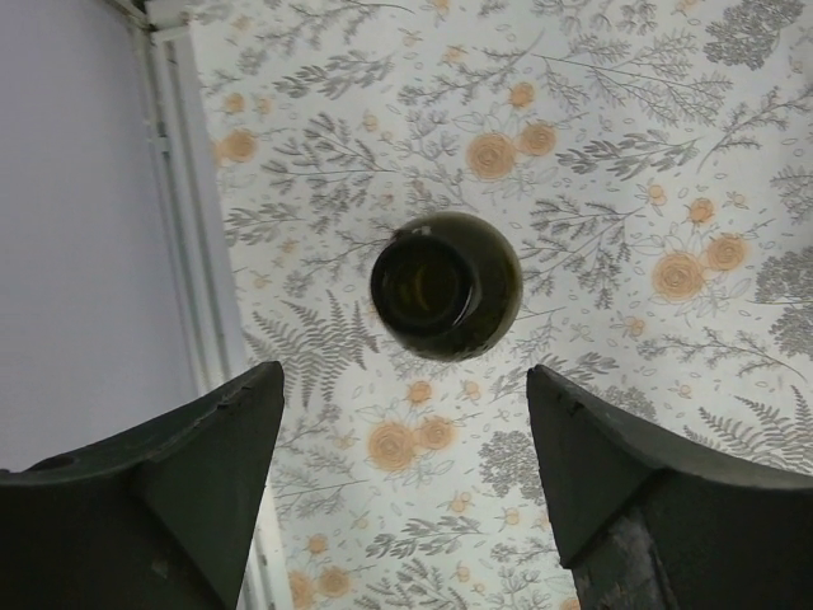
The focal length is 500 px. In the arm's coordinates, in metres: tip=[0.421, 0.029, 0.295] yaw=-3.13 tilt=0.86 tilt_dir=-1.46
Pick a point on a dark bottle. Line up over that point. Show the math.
Dark bottle: pixel (447, 276)
Going straight down, the gripper lands at: (444, 327)
Offset right in the image ≈ 0.014 m
Offset up in the image ≈ 0.029 m
Image right, in the arm's axes = (cos(yaw), sin(yaw)) = (cos(-3.13), sin(-3.13)) = (-1.000, -0.012)
Image up, in the arm's axes = (-sin(yaw), cos(yaw)) = (0.012, -1.000)
Move = offset right * image right + offset up * image up = 0.014 * (-1.000, -0.012) + 0.029 * (0.012, -1.000) = (-0.014, -0.029) m
Target = tip + move = (0.421, 0.029) + (-0.014, -0.029) = (0.407, 0.000) m
Length of the move = sqrt((-0.014)^2 + (-0.029)^2) = 0.032 m
Already lined up (within 0.02 m)? 0.032 >= 0.02, so no
